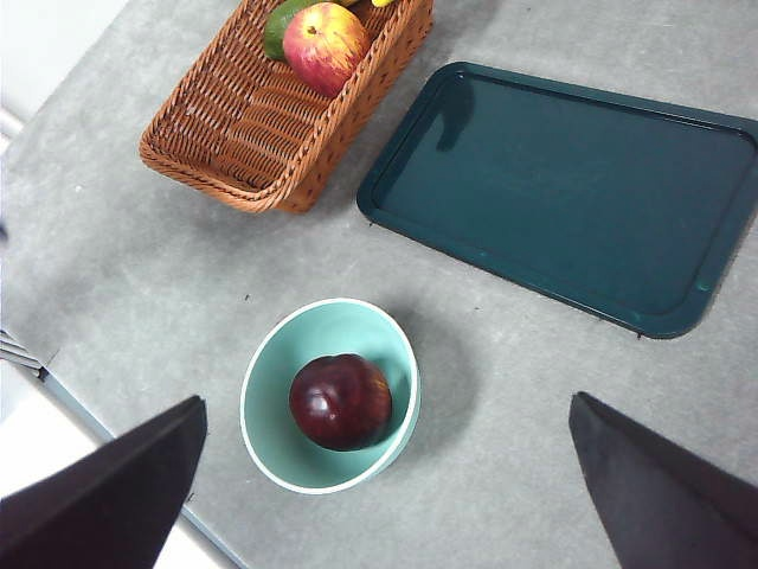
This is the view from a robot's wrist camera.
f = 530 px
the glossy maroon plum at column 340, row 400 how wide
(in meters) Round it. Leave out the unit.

0.06

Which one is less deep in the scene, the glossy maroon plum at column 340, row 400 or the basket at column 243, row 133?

glossy maroon plum

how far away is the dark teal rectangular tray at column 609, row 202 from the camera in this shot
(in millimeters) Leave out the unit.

366

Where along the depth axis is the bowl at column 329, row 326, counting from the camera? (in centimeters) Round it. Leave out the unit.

36

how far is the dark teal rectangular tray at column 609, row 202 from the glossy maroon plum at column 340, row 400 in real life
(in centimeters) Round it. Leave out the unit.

22

